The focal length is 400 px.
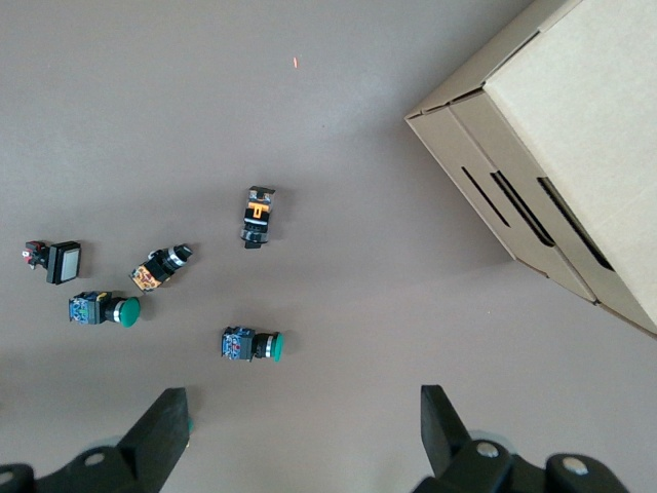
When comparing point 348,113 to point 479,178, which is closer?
point 479,178

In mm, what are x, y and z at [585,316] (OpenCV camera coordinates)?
(359, 97, 556)

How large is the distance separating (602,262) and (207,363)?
0.483m

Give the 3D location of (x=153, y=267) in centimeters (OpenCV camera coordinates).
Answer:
(-22.2, 2.4, 49.6)

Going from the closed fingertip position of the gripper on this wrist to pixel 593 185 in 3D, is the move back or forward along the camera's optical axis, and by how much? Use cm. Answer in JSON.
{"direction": "forward", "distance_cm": 9.4}

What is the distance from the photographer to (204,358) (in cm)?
55.6

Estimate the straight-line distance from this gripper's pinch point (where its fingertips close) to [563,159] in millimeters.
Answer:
218

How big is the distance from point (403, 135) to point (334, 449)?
18.24 inches

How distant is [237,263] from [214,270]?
0.109 feet

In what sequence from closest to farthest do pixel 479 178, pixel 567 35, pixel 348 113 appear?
pixel 567 35, pixel 479 178, pixel 348 113

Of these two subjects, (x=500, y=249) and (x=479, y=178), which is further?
(x=500, y=249)

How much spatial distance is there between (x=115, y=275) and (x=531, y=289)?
0.563m

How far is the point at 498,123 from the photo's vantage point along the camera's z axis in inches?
10.38

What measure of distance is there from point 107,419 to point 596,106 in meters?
0.682

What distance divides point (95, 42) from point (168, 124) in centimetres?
12.0

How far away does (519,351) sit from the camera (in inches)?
22.28

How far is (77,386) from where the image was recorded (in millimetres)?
561

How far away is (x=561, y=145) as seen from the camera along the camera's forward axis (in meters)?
0.252

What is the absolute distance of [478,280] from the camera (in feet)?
1.770

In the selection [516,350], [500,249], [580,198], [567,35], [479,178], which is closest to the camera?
[567,35]

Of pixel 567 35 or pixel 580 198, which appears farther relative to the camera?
pixel 580 198

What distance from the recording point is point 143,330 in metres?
0.544

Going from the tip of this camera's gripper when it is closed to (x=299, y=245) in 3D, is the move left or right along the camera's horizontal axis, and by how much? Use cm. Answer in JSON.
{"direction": "left", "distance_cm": 3.1}

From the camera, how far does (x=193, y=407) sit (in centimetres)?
57.3

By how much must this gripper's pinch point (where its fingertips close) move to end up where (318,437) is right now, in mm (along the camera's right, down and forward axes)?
(-8, 222, 427)

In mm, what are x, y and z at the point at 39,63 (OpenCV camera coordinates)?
(-343, -218, 464)

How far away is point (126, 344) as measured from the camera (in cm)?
54.8
